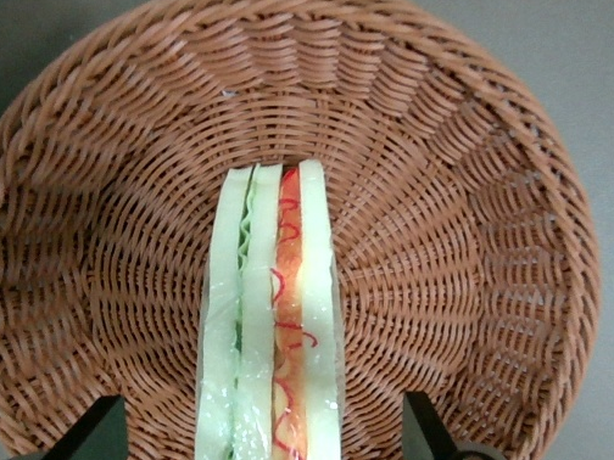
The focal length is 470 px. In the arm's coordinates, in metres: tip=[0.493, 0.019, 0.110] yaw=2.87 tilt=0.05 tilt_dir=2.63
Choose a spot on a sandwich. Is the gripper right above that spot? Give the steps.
Sandwich: pixel (268, 346)
Going straight down, the gripper lands at: (293, 392)
Gap right in the picture ≈ -0.010 m
Gap up in the picture ≈ 0.014 m
Picture right, in the arm's axes = (cos(yaw), sin(yaw)) = (cos(2.87), sin(2.87)) = (-0.963, 0.268)
Picture up, in the arm's axes = (-sin(yaw), cos(yaw)) = (-0.268, -0.963)
Move = gap right · picture right + gap up · picture up = -0.010 · (-0.963, 0.268) + 0.014 · (-0.268, -0.963) = (0.006, -0.016) m
New position = tip + move = (0.493, 0.019) + (0.006, -0.016) = (0.499, 0.003) m
Length of the move = √(0.006² + (-0.016)²) = 0.017 m
Lined up (within 0.02 m)? 0.017 < 0.02, so yes
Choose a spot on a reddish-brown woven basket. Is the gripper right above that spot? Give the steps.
Reddish-brown woven basket: pixel (472, 194)
Going straight down, the gripper lands at: (293, 392)
Gap right in the picture ≈ 0.093 m
Gap up in the picture ≈ 0.063 m
Picture right, in the arm's axes = (cos(yaw), sin(yaw)) = (cos(2.87), sin(2.87)) = (-0.963, 0.268)
Picture up, in the arm's axes = (-sin(yaw), cos(yaw)) = (-0.268, -0.963)
Move = gap right · picture right + gap up · picture up = 0.093 · (-0.963, 0.268) + 0.063 · (-0.268, -0.963) = (-0.106, -0.036) m
New position = tip + move = (0.493, 0.019) + (-0.106, -0.036) = (0.387, -0.017) m
Length of the move = √((-0.106)² + (-0.036)²) = 0.112 m
Lined up (within 0.02 m)? 0.112 ≥ 0.02, so no
